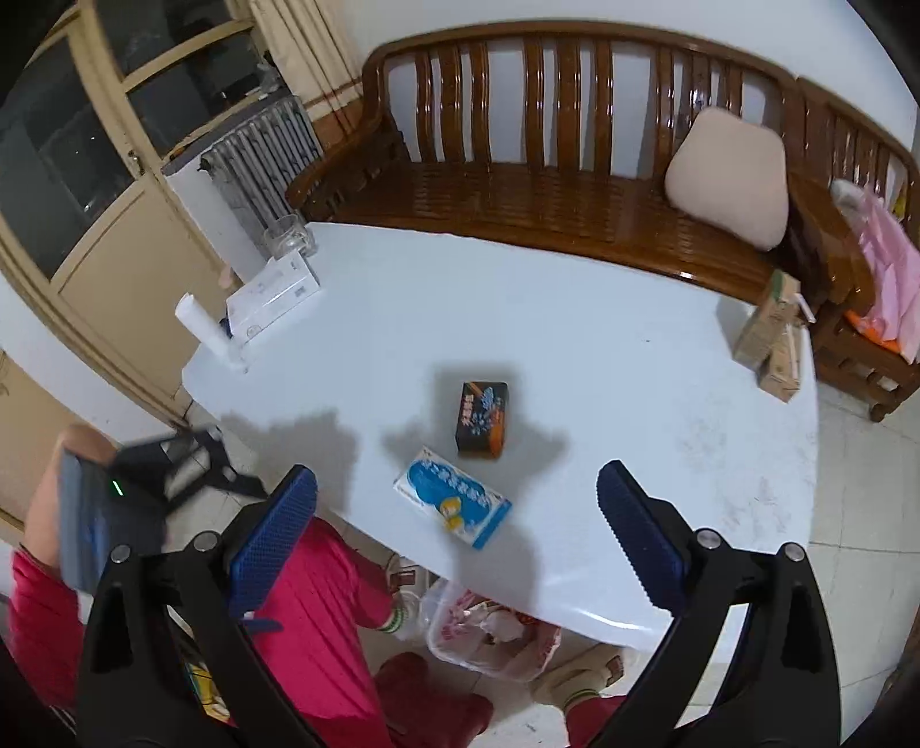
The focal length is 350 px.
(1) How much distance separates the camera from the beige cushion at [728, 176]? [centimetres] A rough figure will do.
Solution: 68 cm.
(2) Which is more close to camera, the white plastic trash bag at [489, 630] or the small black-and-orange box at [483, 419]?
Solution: The small black-and-orange box.
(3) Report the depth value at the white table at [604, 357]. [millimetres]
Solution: 419 mm.
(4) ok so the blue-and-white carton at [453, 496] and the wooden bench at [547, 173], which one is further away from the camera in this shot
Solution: The wooden bench.
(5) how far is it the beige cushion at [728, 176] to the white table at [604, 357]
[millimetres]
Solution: 844 mm.
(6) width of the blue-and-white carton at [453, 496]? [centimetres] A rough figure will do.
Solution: 6 cm.
